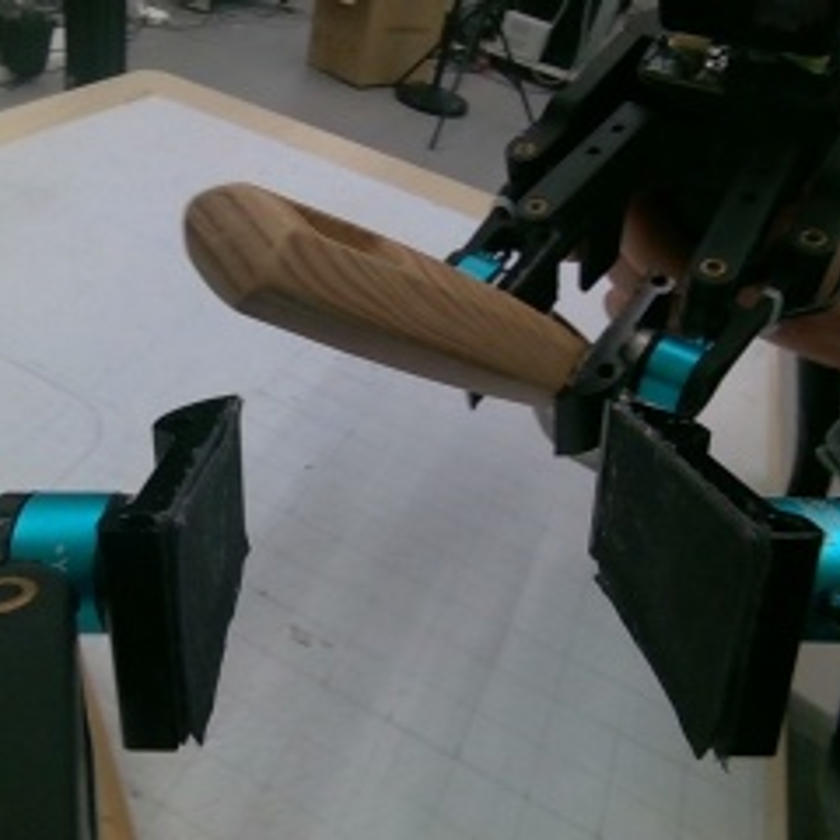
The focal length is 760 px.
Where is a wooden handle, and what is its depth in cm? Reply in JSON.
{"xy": [306, 271], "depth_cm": 8.8}
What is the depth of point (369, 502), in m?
0.321
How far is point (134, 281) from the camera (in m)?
0.409
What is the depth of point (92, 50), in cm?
133.6
